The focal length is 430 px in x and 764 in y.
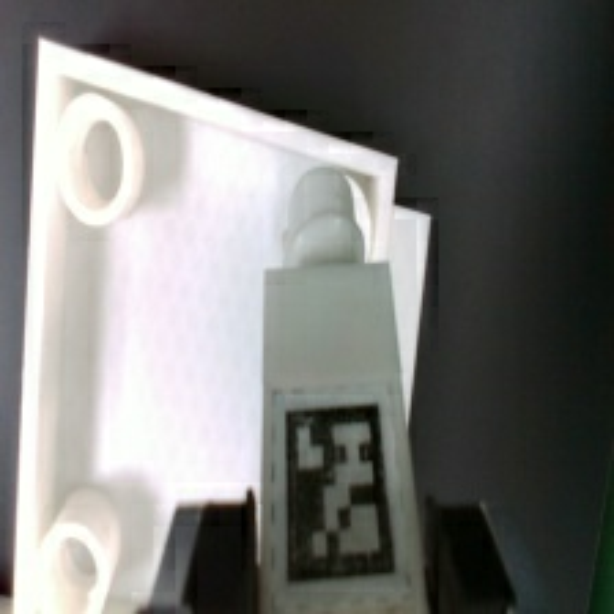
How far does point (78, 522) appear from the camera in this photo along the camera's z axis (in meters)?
0.215

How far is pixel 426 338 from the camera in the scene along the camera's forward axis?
0.824ft

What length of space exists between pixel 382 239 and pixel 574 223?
0.420 feet

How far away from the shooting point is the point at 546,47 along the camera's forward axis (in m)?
0.248

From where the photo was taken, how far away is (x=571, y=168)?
0.256 metres

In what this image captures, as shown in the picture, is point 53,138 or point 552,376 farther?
point 552,376

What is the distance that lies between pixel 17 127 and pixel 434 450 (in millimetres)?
243

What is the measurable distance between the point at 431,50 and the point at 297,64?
75 millimetres

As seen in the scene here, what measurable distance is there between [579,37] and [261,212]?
0.192 metres

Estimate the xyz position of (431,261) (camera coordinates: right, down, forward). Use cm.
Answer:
(6.9, -1.3, 24.8)

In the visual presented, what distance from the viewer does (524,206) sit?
25.4cm

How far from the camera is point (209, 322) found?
0.765 ft

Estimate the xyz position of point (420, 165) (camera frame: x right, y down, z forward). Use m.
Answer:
(0.061, -0.043, 0.243)

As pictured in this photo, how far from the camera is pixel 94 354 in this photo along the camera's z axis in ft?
0.739

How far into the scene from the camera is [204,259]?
230 mm

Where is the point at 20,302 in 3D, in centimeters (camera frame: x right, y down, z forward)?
(-14.7, 0.0, 22.0)

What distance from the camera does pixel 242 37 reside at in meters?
0.226

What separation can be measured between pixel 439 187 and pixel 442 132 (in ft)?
0.056

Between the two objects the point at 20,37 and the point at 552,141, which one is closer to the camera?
the point at 20,37

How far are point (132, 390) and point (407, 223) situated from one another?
158 mm
